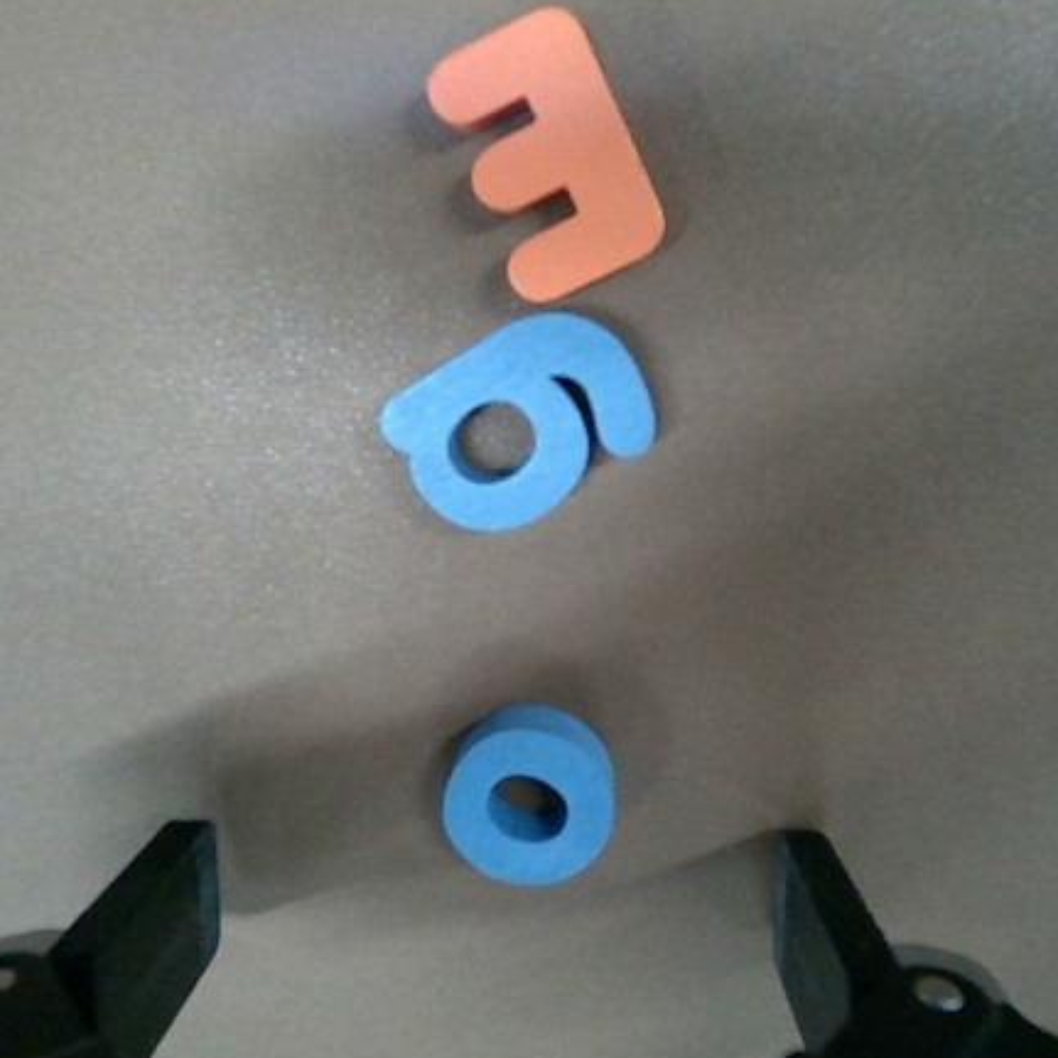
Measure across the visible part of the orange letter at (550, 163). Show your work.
Physical size ≈ 3.2 cm
Edges: (492, 32), (602, 278)
Size in pixels = sqrt((602 - 492)^2 + (278 - 32)^2) = 269 px
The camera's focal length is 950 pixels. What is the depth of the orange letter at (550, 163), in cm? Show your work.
Depth = focal length * physical size / size in pixels = 950 * 3.2 / 269 = 11.3 cm
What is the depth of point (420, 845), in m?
0.15
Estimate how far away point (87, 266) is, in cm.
12.9
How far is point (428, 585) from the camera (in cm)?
13.6
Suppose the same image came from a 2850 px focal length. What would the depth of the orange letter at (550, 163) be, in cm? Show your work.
Depth = focal length * physical size / size in pixels = 2850 * 3.2 / 269 = 33.9 cm
